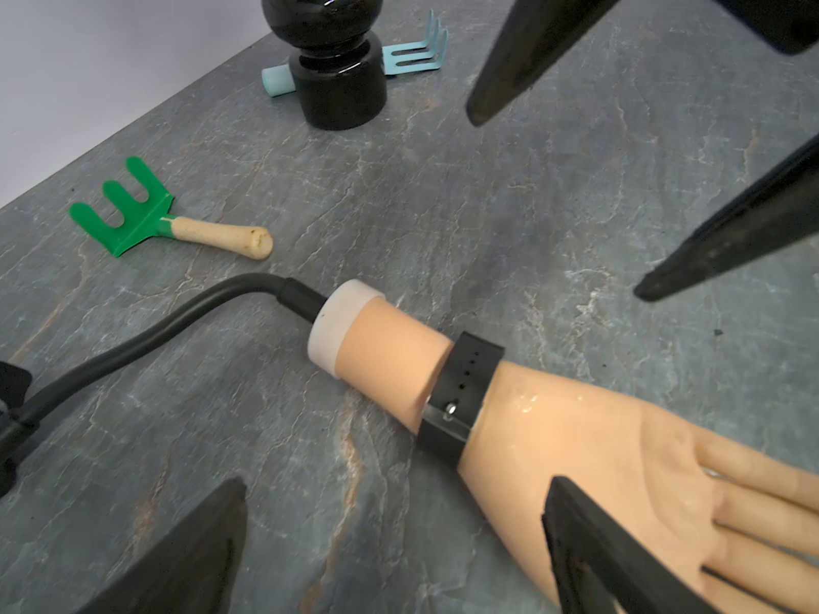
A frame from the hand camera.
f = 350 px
The strap, relative to the gripper: left side or right side?
Answer:
My answer: right.
